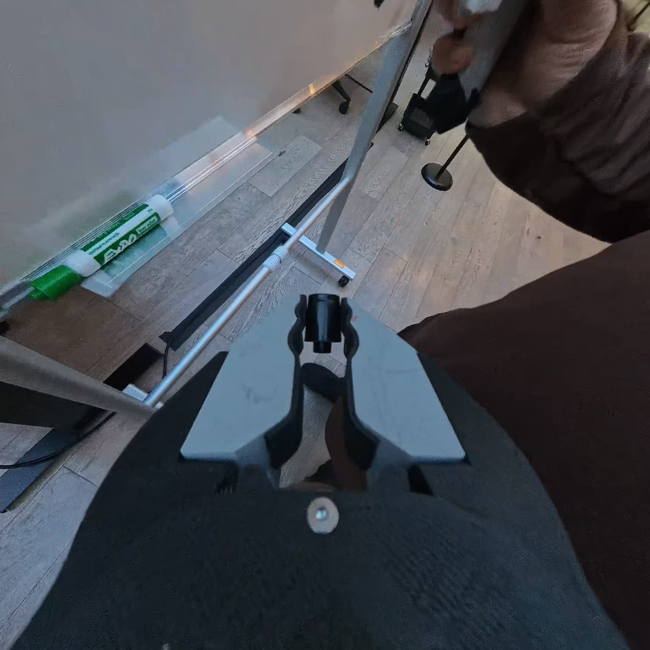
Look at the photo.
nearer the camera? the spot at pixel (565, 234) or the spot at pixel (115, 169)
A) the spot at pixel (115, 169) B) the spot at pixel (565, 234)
A) the spot at pixel (115, 169)
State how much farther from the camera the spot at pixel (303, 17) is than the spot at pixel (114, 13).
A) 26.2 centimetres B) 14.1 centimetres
B) 14.1 centimetres
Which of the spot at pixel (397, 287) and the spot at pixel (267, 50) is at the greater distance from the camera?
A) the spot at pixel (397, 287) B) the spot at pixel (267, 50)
A) the spot at pixel (397, 287)
